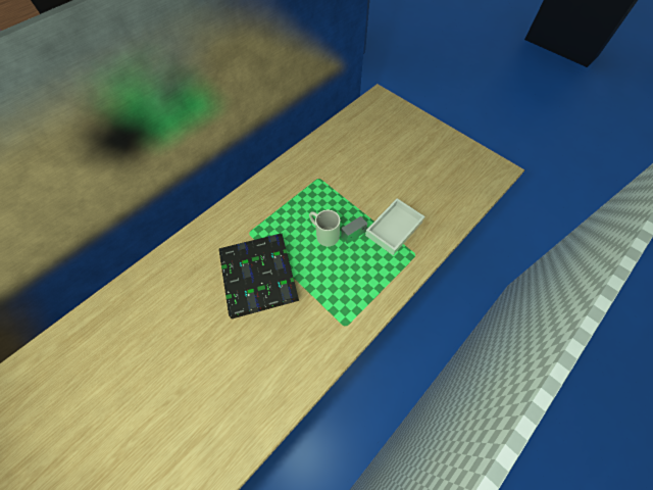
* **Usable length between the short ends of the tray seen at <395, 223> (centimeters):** 14.6
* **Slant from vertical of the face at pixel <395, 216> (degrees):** 89
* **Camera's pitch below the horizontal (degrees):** 61
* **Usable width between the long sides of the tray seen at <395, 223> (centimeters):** 9.5
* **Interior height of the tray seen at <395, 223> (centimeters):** 2.7
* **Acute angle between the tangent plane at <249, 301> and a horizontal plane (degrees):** 0
